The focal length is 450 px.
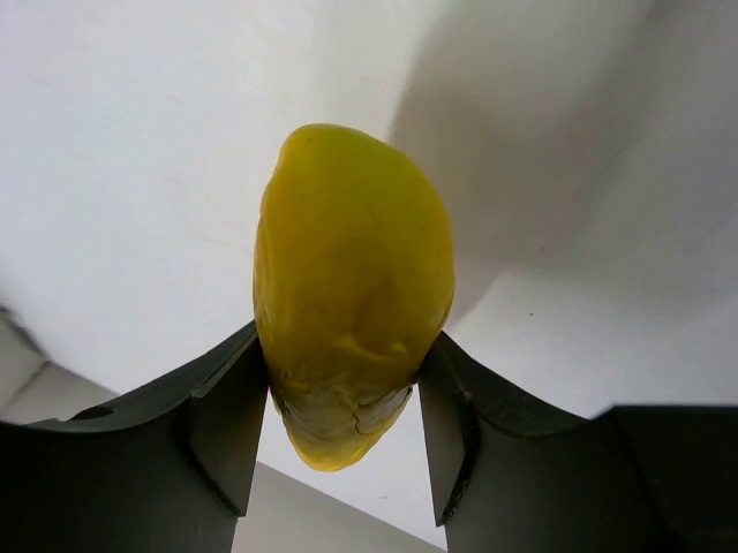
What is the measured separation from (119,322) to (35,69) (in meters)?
0.21

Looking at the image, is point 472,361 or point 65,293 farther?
point 65,293

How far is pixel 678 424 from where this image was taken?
0.108ft

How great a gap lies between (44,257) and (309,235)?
1.009ft

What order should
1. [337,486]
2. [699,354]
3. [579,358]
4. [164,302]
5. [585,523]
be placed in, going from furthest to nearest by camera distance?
[337,486], [164,302], [579,358], [699,354], [585,523]

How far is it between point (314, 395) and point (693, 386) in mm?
156

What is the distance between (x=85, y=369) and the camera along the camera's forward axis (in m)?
0.49

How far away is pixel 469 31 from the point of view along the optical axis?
112mm

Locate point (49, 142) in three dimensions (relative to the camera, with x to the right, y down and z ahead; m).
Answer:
(-0.147, -0.066, 0.212)

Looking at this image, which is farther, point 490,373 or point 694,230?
point 694,230

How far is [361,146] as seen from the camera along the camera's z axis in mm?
86

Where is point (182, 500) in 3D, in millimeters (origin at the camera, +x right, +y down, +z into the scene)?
(-24, 30, 60)

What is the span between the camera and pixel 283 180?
8.6 centimetres

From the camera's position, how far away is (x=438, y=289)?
9.6 cm

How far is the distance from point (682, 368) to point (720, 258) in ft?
0.18

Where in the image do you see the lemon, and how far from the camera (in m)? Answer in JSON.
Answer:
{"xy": [352, 288], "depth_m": 0.089}

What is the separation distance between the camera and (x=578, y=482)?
31 mm

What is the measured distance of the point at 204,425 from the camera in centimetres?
6.7
